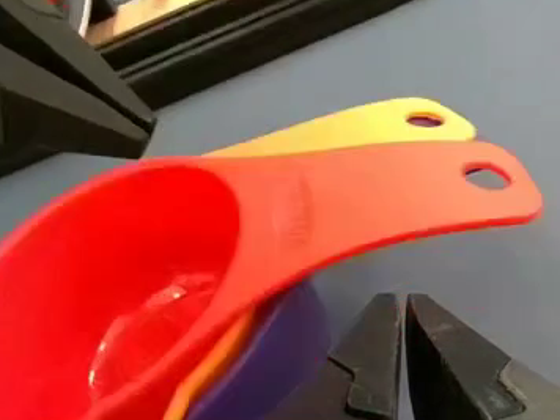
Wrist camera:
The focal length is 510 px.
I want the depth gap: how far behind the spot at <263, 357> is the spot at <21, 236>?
Approx. 1.6 in.
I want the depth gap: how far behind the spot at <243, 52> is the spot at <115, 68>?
Approx. 1.9 in.
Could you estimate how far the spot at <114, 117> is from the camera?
Approx. 6.0 in.
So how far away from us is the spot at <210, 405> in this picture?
Approx. 3.8 in.
